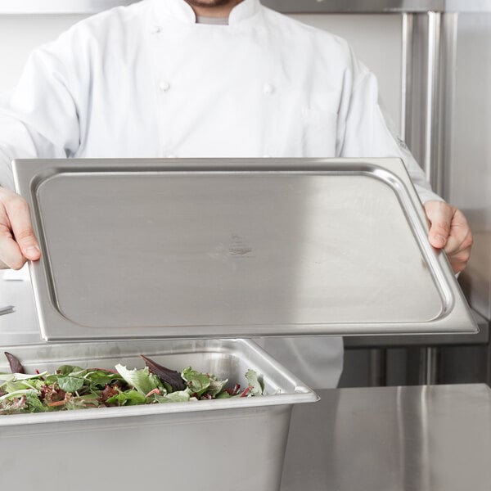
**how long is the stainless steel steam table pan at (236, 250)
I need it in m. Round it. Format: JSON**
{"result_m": 0.5}

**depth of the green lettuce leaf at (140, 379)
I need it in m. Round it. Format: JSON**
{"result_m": 1.4}

